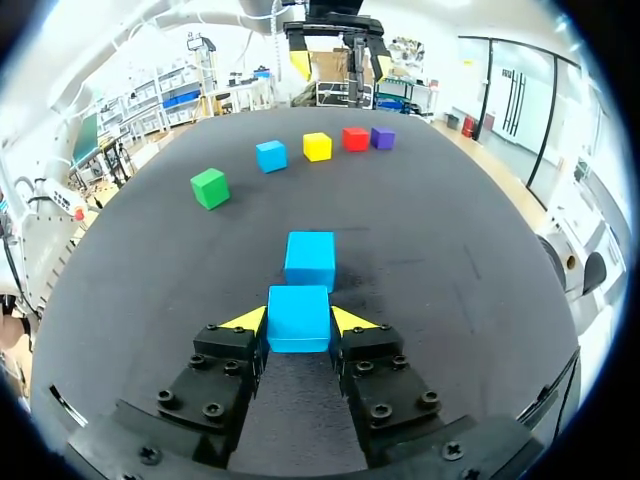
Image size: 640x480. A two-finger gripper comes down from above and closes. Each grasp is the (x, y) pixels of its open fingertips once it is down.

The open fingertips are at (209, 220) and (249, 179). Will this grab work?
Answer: No

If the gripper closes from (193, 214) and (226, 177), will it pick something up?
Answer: Yes

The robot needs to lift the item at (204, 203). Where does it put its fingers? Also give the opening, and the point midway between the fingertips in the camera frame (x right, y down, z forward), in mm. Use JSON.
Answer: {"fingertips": [[191, 208], [231, 181]], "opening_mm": 57, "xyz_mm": [-103, -42, 215]}

